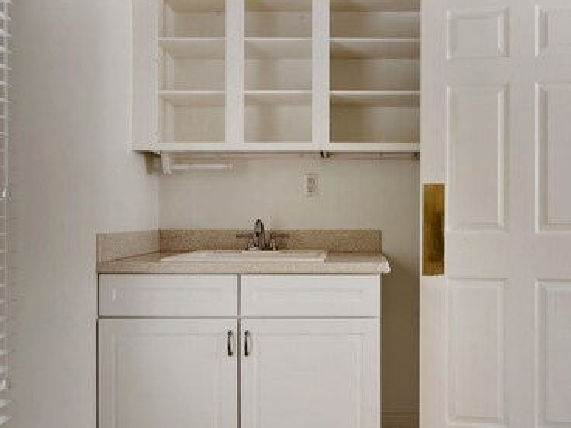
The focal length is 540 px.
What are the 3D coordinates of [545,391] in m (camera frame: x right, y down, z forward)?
(1.08, 0.74, 2.15)

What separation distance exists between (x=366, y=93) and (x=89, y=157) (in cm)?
121

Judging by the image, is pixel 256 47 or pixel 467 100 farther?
pixel 256 47

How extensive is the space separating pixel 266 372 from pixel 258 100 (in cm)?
131

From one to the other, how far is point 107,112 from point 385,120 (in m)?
1.33

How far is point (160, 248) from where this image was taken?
292 centimetres

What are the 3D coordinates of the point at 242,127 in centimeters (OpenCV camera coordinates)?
(-19, -40, 259)

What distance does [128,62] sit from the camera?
8.45ft

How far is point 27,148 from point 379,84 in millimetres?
1710

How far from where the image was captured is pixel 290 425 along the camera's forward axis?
2168 mm

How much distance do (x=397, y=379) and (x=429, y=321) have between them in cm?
64

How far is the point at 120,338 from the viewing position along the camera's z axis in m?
2.24

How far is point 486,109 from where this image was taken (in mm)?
2236

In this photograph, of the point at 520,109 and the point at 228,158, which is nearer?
the point at 520,109

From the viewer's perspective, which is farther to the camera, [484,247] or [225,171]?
[225,171]

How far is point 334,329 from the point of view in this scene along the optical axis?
7.09ft

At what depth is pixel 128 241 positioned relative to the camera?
2510mm

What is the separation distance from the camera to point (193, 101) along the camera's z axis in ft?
9.19

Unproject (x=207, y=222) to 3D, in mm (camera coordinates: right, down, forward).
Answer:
(-400, 46, 2903)

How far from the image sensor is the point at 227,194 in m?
2.90

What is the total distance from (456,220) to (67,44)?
1635mm
